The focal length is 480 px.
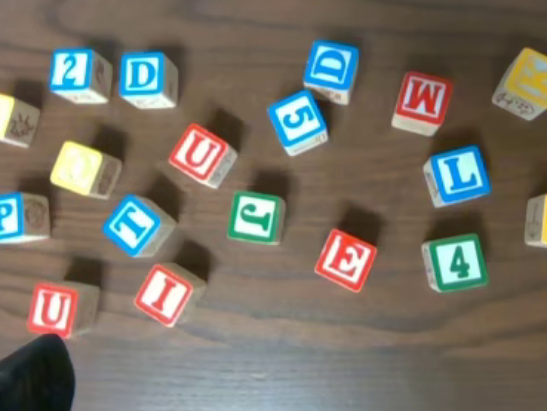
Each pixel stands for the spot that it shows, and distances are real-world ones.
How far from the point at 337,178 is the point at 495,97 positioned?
0.388 feet

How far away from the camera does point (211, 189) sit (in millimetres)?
342

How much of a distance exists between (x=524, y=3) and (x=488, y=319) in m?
0.218

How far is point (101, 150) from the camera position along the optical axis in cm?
35.8

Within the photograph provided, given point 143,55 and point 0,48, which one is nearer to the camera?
point 143,55

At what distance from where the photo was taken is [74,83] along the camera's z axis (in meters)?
0.333

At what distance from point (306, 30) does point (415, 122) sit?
109 millimetres

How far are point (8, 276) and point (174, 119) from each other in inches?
6.54

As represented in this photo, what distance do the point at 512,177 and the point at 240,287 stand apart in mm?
196

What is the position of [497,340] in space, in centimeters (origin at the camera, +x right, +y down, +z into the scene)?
(14.3, 8.6, 30.3)

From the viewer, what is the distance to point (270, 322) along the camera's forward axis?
32.7cm

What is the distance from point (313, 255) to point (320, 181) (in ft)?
0.167

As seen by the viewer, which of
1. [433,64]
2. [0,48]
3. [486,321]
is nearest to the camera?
[486,321]

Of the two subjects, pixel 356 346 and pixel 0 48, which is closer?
pixel 356 346

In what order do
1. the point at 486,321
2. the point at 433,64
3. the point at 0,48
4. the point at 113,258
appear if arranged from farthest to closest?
the point at 0,48 > the point at 113,258 > the point at 433,64 > the point at 486,321

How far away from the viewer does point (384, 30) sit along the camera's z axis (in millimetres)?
334

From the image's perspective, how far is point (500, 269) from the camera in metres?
0.306

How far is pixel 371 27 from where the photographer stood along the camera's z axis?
1.100 ft

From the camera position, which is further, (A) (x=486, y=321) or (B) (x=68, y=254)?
(B) (x=68, y=254)

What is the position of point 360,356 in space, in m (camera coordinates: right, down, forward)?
(0.058, 0.098, 0.316)

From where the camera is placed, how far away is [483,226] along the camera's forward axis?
12.23 inches

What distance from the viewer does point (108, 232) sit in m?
0.318

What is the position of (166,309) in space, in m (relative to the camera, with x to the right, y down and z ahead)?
(-0.066, 0.065, 0.308)
